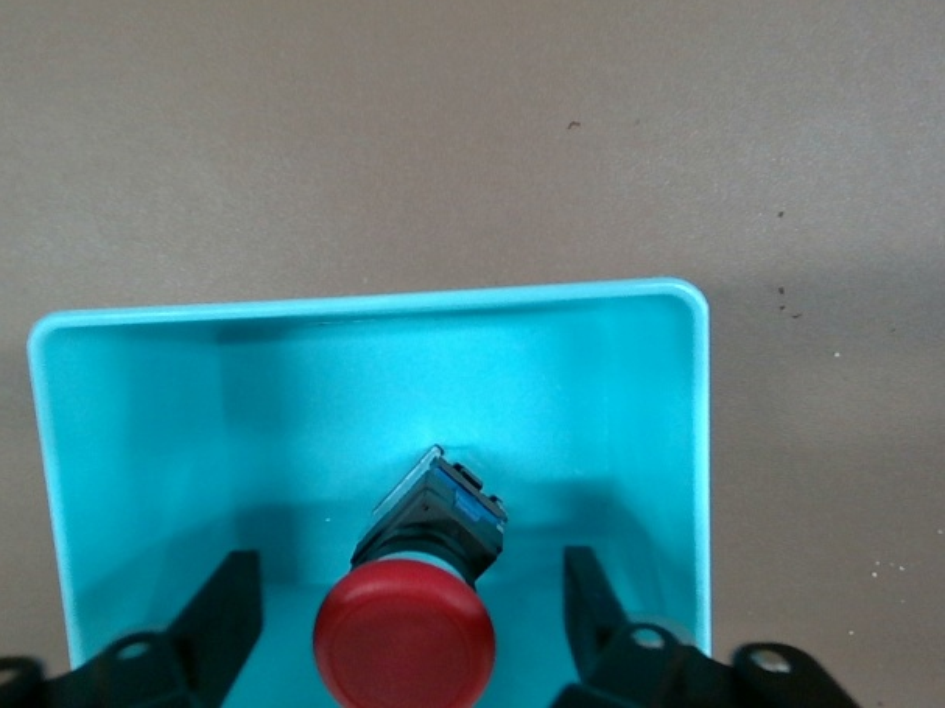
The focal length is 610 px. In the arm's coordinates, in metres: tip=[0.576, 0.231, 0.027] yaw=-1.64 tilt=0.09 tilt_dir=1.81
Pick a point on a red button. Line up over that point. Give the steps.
Red button: at (407, 638)
Spot straight below the gripper: (413, 569)
Offset right in the picture ≈ 0.006 m
Offset up in the picture ≈ 0.008 m, after correcting for the viewing angle (in raw pixels, the point is below the landing spot)
Picture right, in the arm's axes = (cos(yaw), sin(yaw)) = (cos(-1.64), sin(-1.64)) = (-0.069, -0.998)
Picture up, in the arm's axes = (-sin(yaw), cos(yaw)) = (0.998, -0.069)
Move = offset right × picture right + offset up × picture up = 0.006 × (-0.069, -0.998) + 0.008 × (0.998, -0.069) = (0.008, -0.007) m
Target = tip + move = (0.576, 0.231) + (0.008, -0.007) = (0.584, 0.224) m
Distance to move = √(0.008² + (-0.007)²) = 0.011 m
Lined up before the move (within 0.02 m)? 0.011 < 0.02, so yes
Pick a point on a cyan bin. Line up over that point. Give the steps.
Cyan bin: at (136, 428)
Spot straight below the gripper: (413, 569)
Offset right in the picture ≈ -0.067 m
Offset up in the picture ≈ 0.042 m
Picture right, in the arm's axes = (cos(yaw), sin(yaw)) = (cos(-1.64), sin(-1.64)) = (-0.069, -0.998)
Picture up, in the arm's axes = (-sin(yaw), cos(yaw)) = (0.998, -0.069)
Move = offset right × picture right + offset up × picture up = -0.067 × (-0.069, -0.998) + 0.042 × (0.998, -0.069) = (0.047, 0.064) m
Target = tip + move = (0.576, 0.231) + (0.047, 0.064) = (0.623, 0.295) m
Distance to move = √(0.047² + 0.064²) = 0.079 m
Lined up before the move (within 0.02 m)? 0.079 ≥ 0.02, so no
